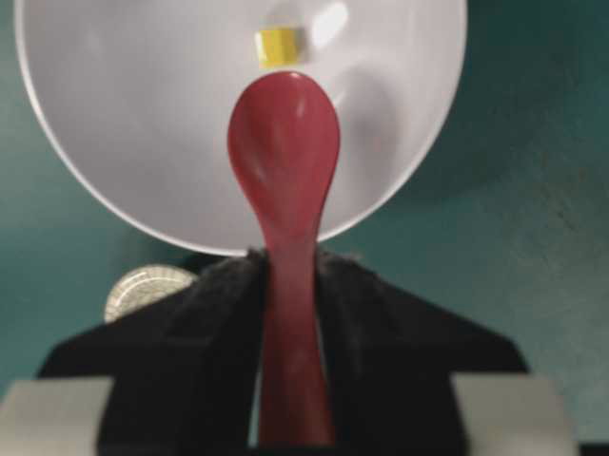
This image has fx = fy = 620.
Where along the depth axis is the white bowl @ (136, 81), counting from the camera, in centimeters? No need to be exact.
24 cm
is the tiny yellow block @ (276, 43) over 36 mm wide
no
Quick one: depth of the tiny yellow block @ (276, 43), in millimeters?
242 mm
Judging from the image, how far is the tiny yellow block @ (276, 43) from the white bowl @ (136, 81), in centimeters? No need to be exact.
6 cm
